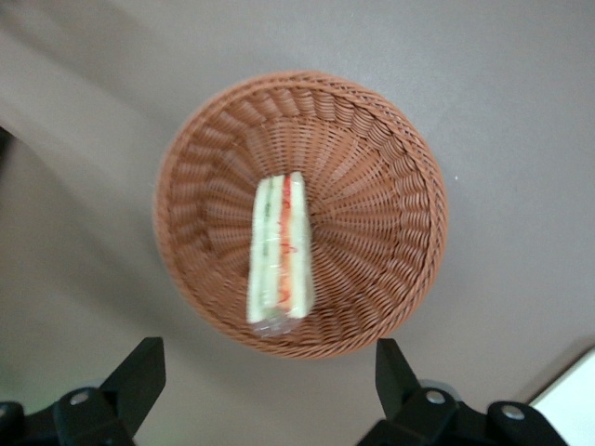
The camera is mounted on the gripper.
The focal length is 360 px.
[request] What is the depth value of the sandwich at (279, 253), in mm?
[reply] ~327mm
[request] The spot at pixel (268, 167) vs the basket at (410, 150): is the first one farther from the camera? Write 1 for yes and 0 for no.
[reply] 1
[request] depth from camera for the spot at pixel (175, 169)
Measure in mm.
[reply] ~364mm
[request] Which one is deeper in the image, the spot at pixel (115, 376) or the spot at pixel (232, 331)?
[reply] The spot at pixel (232, 331)
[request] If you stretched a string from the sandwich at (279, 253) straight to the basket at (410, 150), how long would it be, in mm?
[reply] ~150mm
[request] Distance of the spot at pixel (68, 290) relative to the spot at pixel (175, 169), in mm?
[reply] ~258mm
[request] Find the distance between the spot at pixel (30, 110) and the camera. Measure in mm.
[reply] ~418mm
